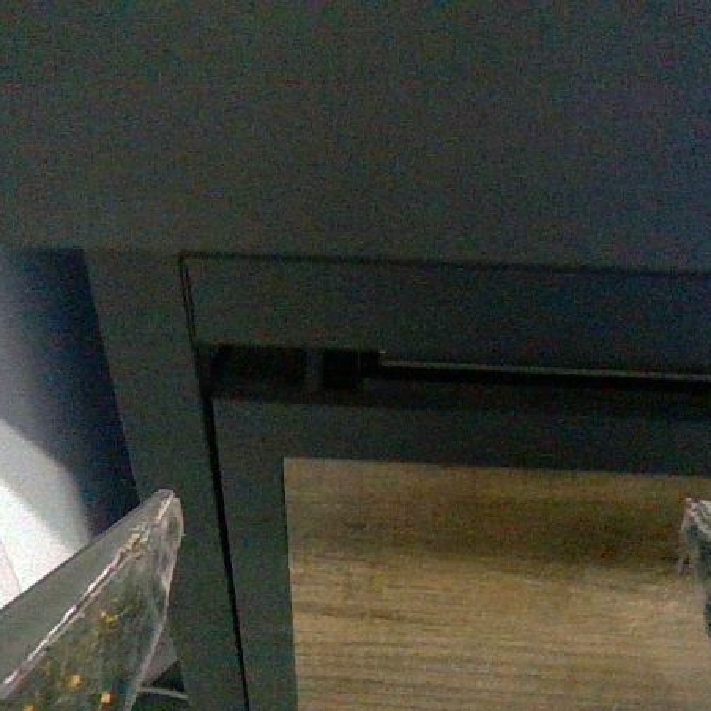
Q1. whats the distance to the dark shelf board located at (500, 126) from the gripper fingers
Round it. Reply in plain English.
A1. About 11 cm.

